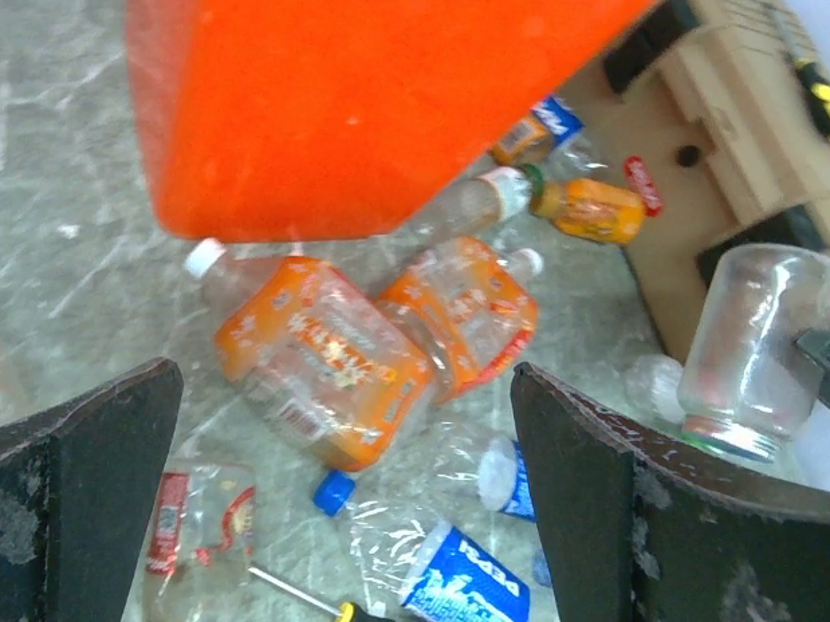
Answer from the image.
**Does the end effector need a leftward or rightward shift to align with the yellow-handled screwdriver at (303, 595)?
[A] left
[B] right**
[A] left

**The gripper must shift which way to line up with the bottle at (331, 373), left or right?
[A] right
[B] left**
[B] left

**How far in front of the tool tip does the bottle at (331, 373) sit along the gripper's axis, ignoring sideways offset?
[A] 13.3 cm
[B] 50.7 cm
[C] 26.0 cm**
[A] 13.3 cm

**How far forward along the gripper's pointing direction does the yellow-handled screwdriver at (303, 595) sit relative to the gripper's fingertips in centimeters?**
1.2 cm

